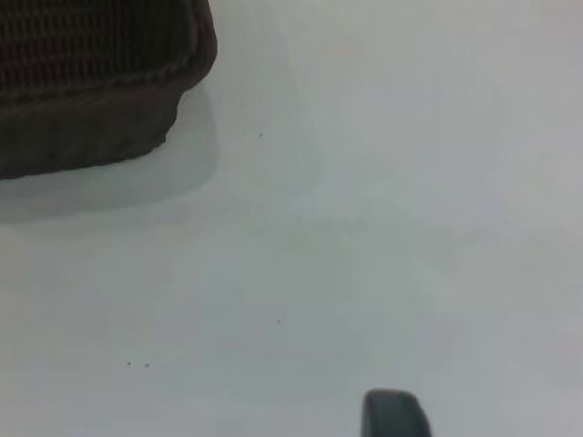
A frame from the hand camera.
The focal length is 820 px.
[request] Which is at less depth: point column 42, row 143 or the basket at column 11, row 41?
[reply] Point column 42, row 143 is nearer.
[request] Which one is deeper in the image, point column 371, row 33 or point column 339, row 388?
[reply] That would be point column 371, row 33.
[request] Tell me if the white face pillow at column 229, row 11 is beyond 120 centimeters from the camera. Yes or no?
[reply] I don't see the white face pillow anywhere in the frame.
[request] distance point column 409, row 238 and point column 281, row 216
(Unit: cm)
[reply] 7.9 centimeters
